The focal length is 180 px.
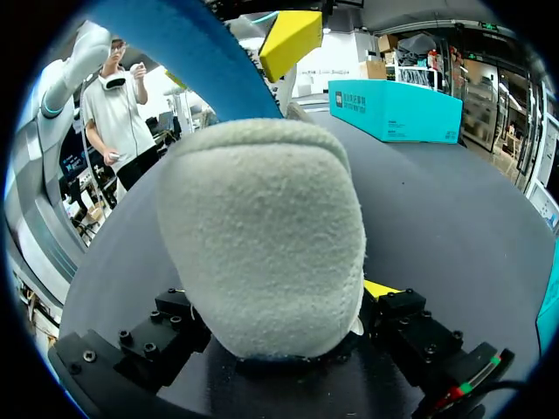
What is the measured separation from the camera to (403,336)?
0.157 ft

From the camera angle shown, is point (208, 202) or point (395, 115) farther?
point (395, 115)

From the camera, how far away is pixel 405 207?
18.1 centimetres

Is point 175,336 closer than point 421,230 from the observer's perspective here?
Yes

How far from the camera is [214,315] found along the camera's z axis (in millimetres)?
48

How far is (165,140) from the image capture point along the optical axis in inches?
64.19

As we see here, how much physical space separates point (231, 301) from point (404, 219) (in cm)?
18.3

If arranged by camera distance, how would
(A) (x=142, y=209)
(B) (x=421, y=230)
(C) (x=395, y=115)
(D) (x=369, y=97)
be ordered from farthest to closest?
(D) (x=369, y=97) → (C) (x=395, y=115) → (A) (x=142, y=209) → (B) (x=421, y=230)

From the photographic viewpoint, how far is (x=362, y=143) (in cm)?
34.2

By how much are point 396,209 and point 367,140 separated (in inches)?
9.31

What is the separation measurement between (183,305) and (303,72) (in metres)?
4.16

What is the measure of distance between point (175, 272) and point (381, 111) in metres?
0.44

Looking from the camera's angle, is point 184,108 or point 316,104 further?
point 184,108

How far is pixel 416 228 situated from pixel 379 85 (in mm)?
307

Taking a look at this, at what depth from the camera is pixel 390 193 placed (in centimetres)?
20.4

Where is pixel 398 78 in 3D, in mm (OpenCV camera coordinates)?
(2172, -2763, 2470)

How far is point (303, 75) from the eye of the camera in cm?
299.2

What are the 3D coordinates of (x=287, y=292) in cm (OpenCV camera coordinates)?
(-0.1, 2.1, 4.8)

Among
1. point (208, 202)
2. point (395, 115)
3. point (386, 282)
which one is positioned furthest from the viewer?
point (395, 115)

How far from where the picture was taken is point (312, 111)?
0.72 metres

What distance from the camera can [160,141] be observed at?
1460 millimetres

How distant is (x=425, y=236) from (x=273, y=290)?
0.549 ft

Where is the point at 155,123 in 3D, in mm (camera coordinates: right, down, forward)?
(-3086, -2084, 2935)
